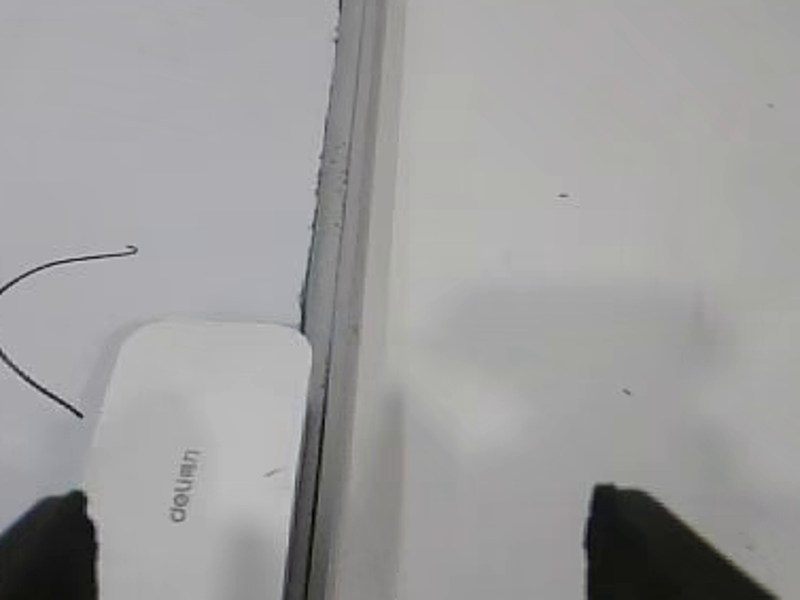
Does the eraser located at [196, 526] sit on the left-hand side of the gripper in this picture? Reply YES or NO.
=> YES.
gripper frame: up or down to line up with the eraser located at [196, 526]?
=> It's down in the gripper's frame.
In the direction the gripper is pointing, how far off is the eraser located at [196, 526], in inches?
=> 5.7 inches ahead.
